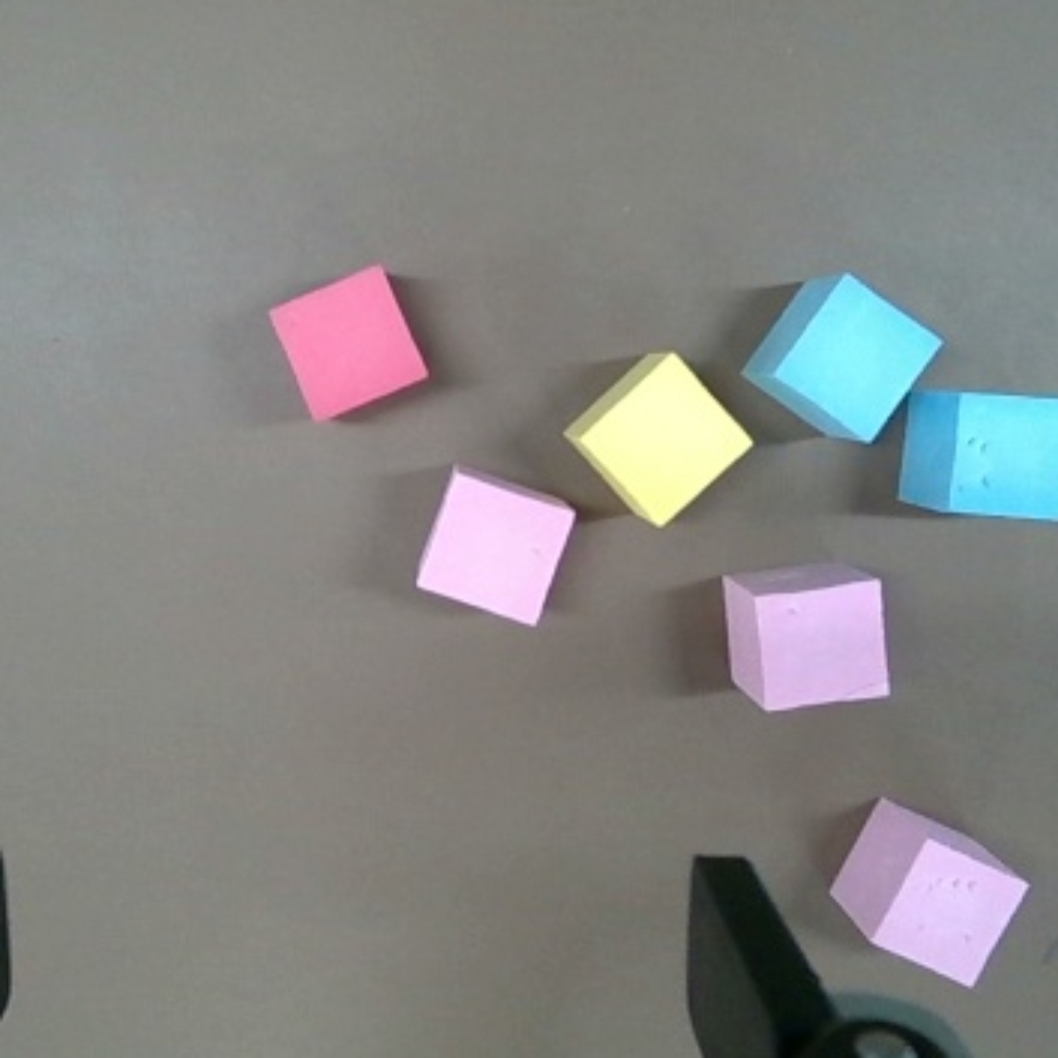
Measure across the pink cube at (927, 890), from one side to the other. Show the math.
Real size ≈ 7.0 cm
Edge pixels: (894, 951), (959, 833)
Size in the image = √((959 - 894)² + (951 - 833)²) = 135 px
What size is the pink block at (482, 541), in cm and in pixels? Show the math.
Real size ≈ 6.4 cm
Edge pixels: (433, 525), (555, 565)
Size in the image = √((555 - 433)² + (565 - 525)²) = 128 px
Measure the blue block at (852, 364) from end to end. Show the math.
Real size ≈ 7.1 cm
Edge pixels: (784, 315), (901, 399)
Size in the image = √((901 - 784)² + (399 - 315)²) = 144 px
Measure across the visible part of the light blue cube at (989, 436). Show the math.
Real size ≈ 5.9 cm
Edge pixels: (984, 512), (993, 393)
Size in the image = √((993 - 984)² + (512 - 393)²) = 119 px
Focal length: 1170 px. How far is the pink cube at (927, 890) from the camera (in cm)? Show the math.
Distance = focal length · real size / size in the image = 1170 · 7.0 / 135 = 60.7 cm
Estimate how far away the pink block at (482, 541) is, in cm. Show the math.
Distance = focal length · real size / size in the image = 1170 · 6.4 / 128 = 58.5 cm
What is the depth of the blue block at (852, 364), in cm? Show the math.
Distance = focal length · real size / size in the image = 1170 · 7.1 / 144 = 57.7 cm
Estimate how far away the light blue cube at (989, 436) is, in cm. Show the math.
Distance = focal length · real size / size in the image = 1170 · 5.9 / 119 = 58.0 cm
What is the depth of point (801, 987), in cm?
11.7
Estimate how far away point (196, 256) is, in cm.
61.7
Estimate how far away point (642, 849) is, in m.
0.65
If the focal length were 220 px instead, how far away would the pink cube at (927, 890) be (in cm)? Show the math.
Distance = focal length · real size / size in the image = 220 · 7.0 / 135 = 11.4 cm
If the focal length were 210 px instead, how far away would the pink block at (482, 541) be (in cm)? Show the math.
Distance = focal length · real size / size in the image = 210 · 6.4 / 128 = 10.5 cm
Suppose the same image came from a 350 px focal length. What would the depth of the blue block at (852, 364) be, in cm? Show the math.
Distance = focal length · real size / size in the image = 350 · 7.1 / 144 = 17.3 cm
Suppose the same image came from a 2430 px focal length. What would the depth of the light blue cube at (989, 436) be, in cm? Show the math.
Distance = focal length · real size / size in the image = 2430 · 5.9 / 119 = 120.5 cm
